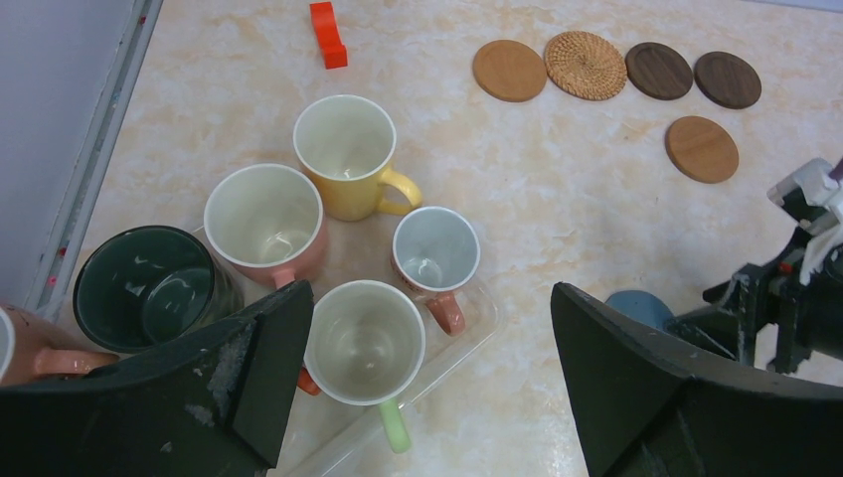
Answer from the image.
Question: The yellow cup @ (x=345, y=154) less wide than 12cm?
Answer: Yes.

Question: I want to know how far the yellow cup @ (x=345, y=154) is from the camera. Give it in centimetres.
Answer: 41.1

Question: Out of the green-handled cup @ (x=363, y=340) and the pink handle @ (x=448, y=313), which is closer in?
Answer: pink handle

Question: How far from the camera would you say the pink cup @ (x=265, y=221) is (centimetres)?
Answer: 37.5

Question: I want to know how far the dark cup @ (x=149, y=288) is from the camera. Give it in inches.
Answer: 13.9

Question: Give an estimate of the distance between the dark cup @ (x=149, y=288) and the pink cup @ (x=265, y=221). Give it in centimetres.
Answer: 10.8

